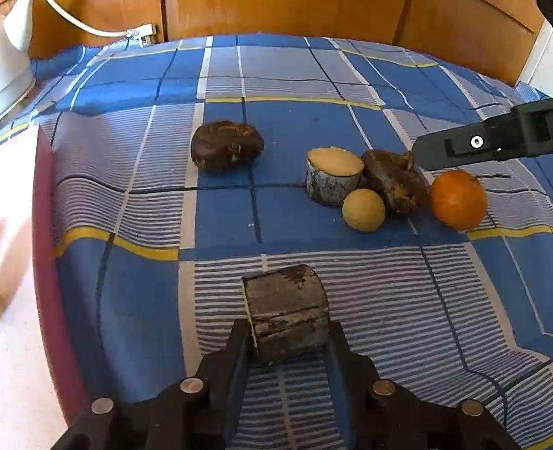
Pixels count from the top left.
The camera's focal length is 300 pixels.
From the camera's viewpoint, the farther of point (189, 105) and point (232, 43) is point (232, 43).
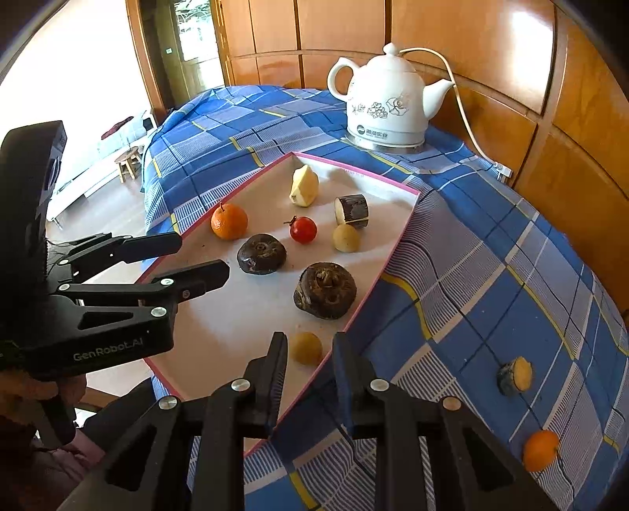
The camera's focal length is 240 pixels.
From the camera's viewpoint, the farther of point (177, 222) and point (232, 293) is point (177, 222).
